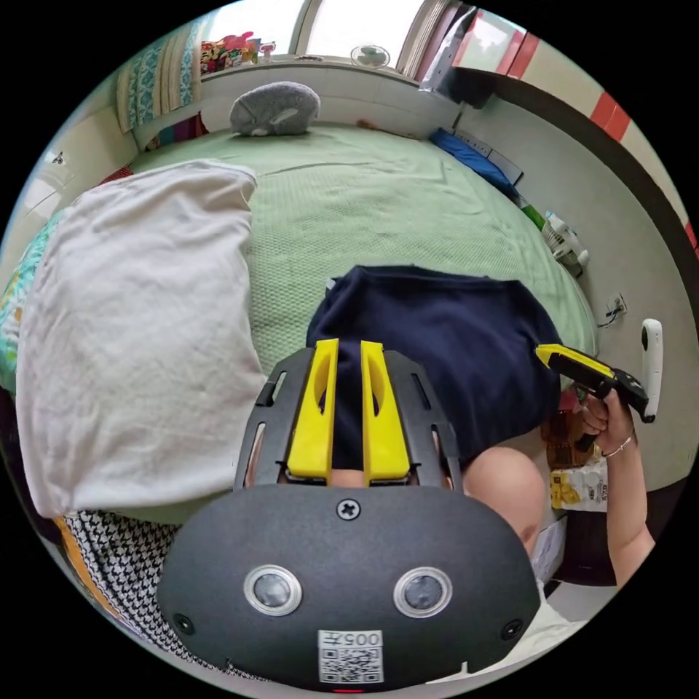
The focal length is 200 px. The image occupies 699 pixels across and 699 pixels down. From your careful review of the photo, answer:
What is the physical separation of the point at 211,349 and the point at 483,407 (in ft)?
1.114

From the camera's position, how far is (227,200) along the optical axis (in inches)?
6.88

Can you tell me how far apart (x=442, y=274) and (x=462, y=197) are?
1.667 ft

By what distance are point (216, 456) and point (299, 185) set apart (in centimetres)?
54.3

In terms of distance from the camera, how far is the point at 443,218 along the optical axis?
42.0 centimetres

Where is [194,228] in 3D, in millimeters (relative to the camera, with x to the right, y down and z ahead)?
(-167, -133, 153)

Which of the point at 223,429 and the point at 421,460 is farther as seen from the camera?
the point at 223,429

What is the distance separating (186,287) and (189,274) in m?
0.014

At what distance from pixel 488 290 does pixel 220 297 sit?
0.417 meters

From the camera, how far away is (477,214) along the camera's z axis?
0.479 m

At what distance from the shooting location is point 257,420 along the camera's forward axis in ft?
0.246

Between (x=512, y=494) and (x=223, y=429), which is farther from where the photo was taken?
(x=512, y=494)

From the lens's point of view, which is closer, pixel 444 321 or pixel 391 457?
pixel 391 457

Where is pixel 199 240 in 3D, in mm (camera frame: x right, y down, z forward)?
(-157, -117, 154)

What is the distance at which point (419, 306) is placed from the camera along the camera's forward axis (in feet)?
0.960

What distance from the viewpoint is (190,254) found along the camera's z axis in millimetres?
146

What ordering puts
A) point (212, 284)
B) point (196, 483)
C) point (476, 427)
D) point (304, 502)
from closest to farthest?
point (304, 502) < point (196, 483) < point (212, 284) < point (476, 427)

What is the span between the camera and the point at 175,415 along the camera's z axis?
0.112m

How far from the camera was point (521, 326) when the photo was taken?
0.315m

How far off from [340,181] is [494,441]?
0.658 metres

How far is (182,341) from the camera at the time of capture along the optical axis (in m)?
0.126

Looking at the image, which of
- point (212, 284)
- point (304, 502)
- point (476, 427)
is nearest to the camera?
point (304, 502)

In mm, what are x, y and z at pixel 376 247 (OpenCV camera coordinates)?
(44, -195, 341)
